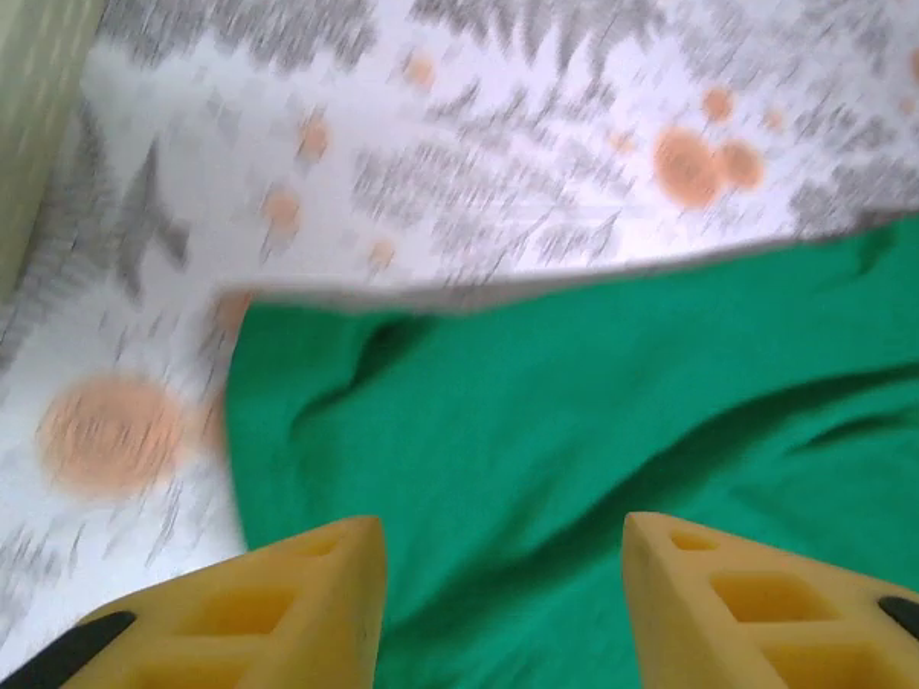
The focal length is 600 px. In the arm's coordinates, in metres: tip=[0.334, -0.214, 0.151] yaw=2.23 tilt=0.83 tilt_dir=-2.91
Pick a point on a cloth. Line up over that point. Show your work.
Cloth: pixel (779, 397)
Going straight down, the gripper lands at: (346, 515)
Error right in the picture ~ 0.211 m
Error up in the picture ~ 0.052 m
Picture right, in the arm's axes = (cos(yaw), sin(yaw)) = (cos(2.23), sin(2.23)) = (-0.612, 0.790)
Picture up, in the arm's axes = (-sin(yaw), cos(yaw)) = (-0.790, -0.612)
Move = error right * picture right + error up * picture up = 0.211 * (-0.612, 0.790) + 0.052 * (-0.790, -0.612) = (-0.170, 0.135) m
Goal = tip + move = (0.334, -0.214) + (-0.170, 0.135) = (0.164, -0.079) m
Distance to move = sqrt((-0.170)**2 + 0.135**2) = 0.217 m
Lined up to begin with (within 0.02 m)? 0.217 >= 0.02, so no
